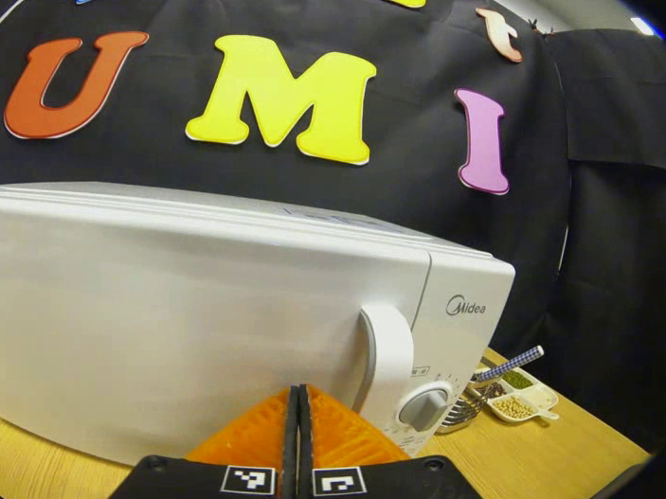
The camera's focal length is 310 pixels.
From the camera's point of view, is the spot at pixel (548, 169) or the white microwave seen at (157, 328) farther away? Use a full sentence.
Of the white microwave seen at (157, 328) and the spot at pixel (548, 169), the more distant from the viewpoint is the spot at pixel (548, 169).
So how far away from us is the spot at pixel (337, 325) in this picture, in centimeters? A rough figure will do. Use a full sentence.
From the viewpoint of this photo, the spot at pixel (337, 325) is 13 cm away.
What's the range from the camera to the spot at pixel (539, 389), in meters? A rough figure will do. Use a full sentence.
The distance between the lens and the spot at pixel (539, 389) is 0.35 m.
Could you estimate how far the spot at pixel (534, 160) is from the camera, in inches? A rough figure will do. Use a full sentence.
The distance between the lens and the spot at pixel (534, 160) is 25 in.
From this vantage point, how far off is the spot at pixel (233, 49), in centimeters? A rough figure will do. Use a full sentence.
The estimated depth of the spot at pixel (233, 49) from the camera is 43 cm.
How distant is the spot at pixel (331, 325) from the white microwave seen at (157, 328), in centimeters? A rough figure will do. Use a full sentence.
The segment joining the white microwave seen at (157, 328) and the spot at pixel (331, 325) has a length of 8 cm.
